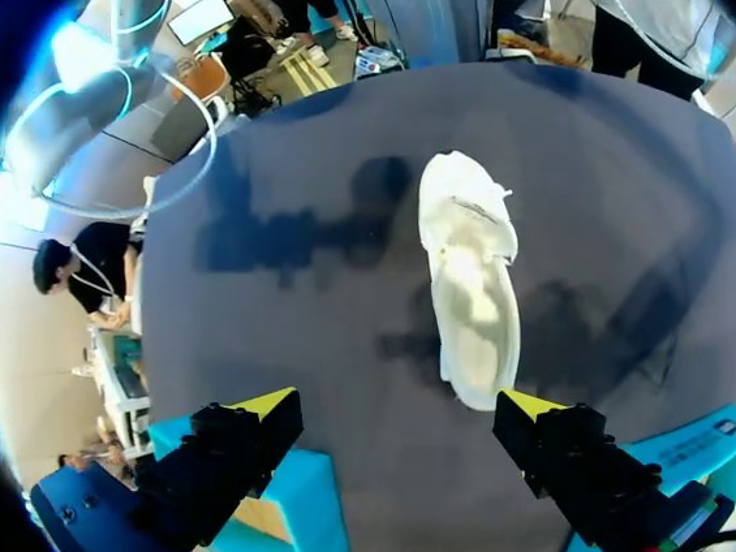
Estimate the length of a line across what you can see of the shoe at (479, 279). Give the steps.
Real span ≈ 6.9 cm
Opposite edges: (431, 286), (508, 275)
Span in the image = √((508 - 431)² + (286 - 275)²) = 78 px
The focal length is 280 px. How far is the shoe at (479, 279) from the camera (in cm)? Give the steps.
Depth = focal length · real span / span in the image = 280 · 6.9 / 78 = 24.8 cm
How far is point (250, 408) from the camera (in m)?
0.08
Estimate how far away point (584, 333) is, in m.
0.29
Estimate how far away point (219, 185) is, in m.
0.46
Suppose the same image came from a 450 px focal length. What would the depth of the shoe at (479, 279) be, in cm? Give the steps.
Depth = focal length · real span / span in the image = 450 · 6.9 / 78 = 39.8 cm
